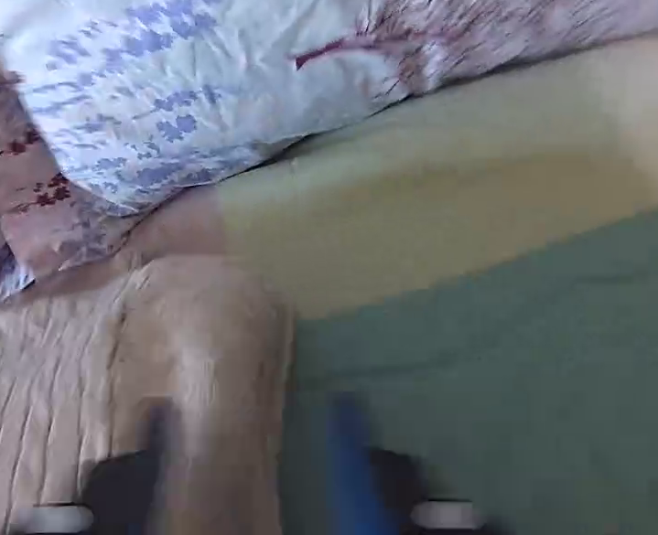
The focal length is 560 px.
- the spot at pixel (9,310) depth estimate: 27.9cm.
- the spot at pixel (296,243) camera distance: 21.9cm.
- measured depth of the spot at pixel (90,532): 6.9cm.
- depth of the spot at pixel (397,514): 7.9cm.
